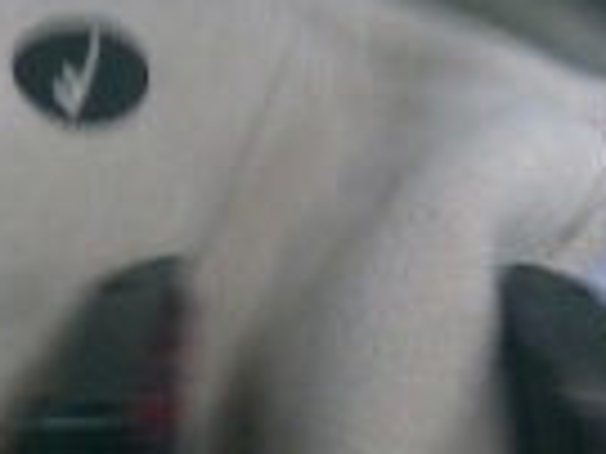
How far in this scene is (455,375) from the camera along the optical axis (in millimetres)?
95

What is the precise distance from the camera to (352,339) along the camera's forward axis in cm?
9.7

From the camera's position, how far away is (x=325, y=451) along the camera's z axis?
9.1cm

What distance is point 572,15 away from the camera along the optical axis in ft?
0.348

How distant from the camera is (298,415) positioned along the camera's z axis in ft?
0.308

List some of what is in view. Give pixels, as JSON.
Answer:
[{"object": "small black logo", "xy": [83, 74]}]
